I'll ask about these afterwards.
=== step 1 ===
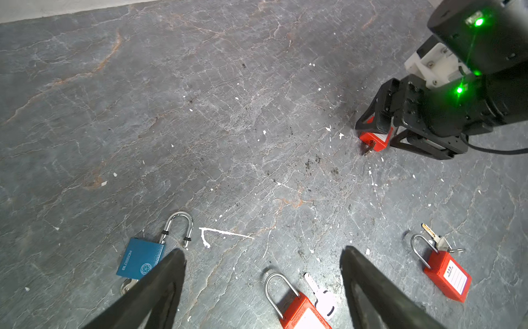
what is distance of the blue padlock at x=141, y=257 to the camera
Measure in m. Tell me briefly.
Approximately 0.197 m.
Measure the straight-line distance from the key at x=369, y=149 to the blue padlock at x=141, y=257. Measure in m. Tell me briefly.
I'd say 0.350 m.
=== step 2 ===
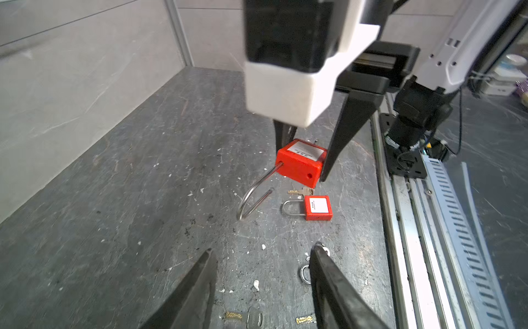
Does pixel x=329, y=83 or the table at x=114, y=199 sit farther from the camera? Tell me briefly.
The table at x=114, y=199 is further away.
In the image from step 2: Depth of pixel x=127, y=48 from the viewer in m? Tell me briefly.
Around 0.563 m.
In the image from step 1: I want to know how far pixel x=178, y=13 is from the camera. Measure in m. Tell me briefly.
I'd say 0.329 m.
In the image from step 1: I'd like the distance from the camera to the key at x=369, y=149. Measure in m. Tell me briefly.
0.314 m.
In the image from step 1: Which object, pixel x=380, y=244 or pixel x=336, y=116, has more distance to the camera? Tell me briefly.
It's pixel x=336, y=116.
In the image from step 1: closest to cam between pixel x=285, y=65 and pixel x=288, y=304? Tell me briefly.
Looks like pixel x=288, y=304.
